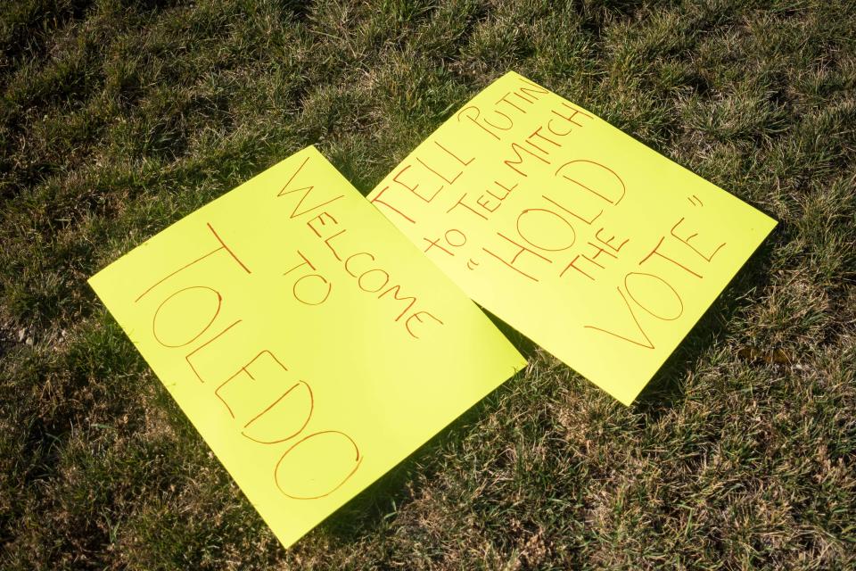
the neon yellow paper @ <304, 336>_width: 0.6 m
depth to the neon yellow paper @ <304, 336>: 1.8 m
